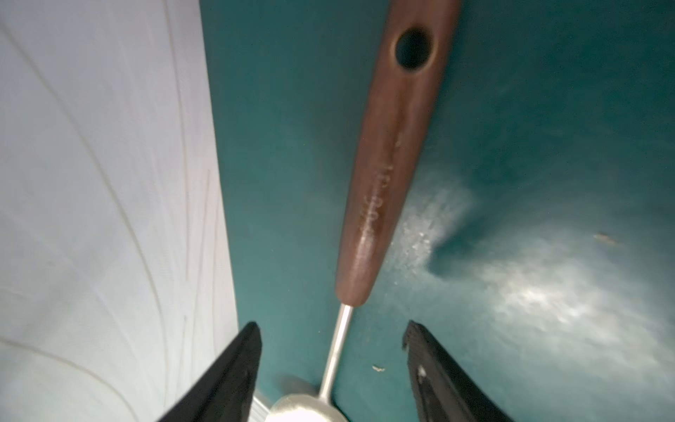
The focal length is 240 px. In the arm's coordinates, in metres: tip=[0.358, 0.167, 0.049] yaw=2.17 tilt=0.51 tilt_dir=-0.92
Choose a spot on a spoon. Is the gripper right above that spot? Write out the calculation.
Spoon: pixel (386, 182)
Going straight down, the gripper lands at: (353, 302)
Offset right in the image ~ 0.009 m
Offset up in the image ~ 0.058 m
Image right, in the arm's axes = (cos(yaw), sin(yaw)) = (cos(2.17), sin(2.17)) = (-0.564, 0.826)
Image up, in the arm's axes = (-sin(yaw), cos(yaw)) = (-0.826, -0.564)
Move = offset right * image right + offset up * image up = 0.009 * (-0.564, 0.826) + 0.058 * (-0.826, -0.564) = (-0.053, -0.025) m
New position = tip + move = (0.358, 0.167) + (-0.053, -0.025) = (0.305, 0.142) m
Length of the move = sqrt((-0.053)**2 + (-0.025)**2) = 0.059 m
Lined up (within 0.02 m)? 0.059 >= 0.02, so no
